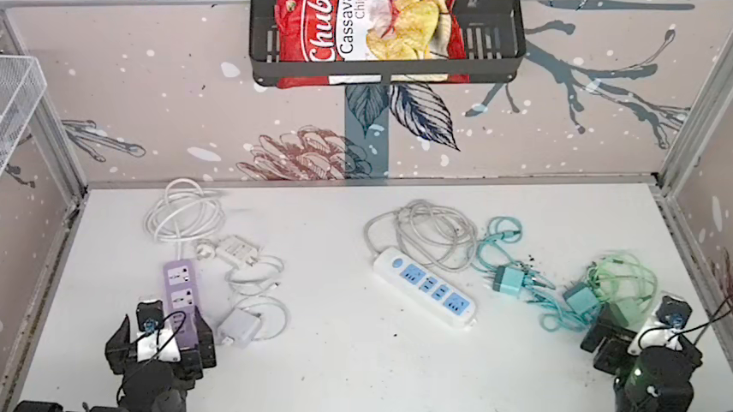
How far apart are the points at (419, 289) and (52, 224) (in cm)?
73.5
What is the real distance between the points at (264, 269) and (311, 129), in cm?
29.9
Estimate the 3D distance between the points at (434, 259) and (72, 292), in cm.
64.3
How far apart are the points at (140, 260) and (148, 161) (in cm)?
23.0
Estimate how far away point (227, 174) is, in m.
1.28
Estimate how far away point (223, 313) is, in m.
1.04
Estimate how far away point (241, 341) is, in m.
0.98
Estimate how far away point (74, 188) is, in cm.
126.1
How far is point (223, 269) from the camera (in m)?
1.11
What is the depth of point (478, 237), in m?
1.15
